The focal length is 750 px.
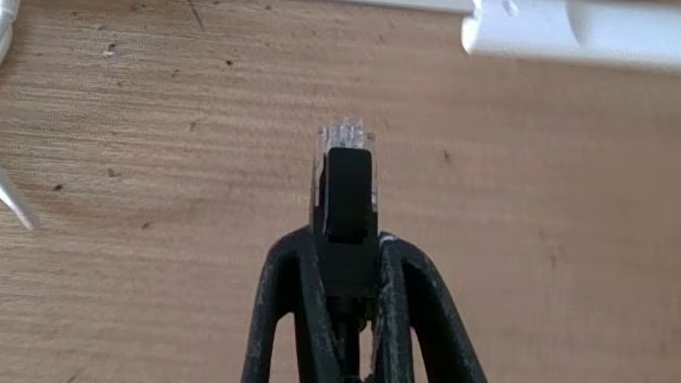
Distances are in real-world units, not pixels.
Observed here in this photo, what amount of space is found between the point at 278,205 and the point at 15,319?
0.067m

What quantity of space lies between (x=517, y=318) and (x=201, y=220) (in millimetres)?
80

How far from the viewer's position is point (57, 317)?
6.41 inches

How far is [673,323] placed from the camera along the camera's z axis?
0.187 metres

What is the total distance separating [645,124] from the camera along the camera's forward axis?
0.209 m

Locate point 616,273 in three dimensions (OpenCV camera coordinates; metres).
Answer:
(0.069, 0.021, 0.191)

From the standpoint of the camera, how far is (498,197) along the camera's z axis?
194 millimetres

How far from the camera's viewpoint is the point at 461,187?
19.3 centimetres

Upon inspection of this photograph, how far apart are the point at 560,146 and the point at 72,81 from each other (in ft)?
0.415

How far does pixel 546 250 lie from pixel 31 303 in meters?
0.125

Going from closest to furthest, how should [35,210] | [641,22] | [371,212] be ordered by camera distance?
[371,212], [35,210], [641,22]

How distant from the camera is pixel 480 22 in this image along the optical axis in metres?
0.178

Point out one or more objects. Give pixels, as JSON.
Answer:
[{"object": "ethernet cable", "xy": [345, 180]}]

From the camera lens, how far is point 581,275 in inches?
7.45

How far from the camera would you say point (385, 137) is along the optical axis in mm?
193

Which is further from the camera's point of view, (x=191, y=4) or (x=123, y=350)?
(x=191, y=4)

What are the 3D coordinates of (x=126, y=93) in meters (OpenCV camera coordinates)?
(-0.054, -0.024, 0.187)

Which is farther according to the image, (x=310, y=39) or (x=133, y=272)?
(x=310, y=39)
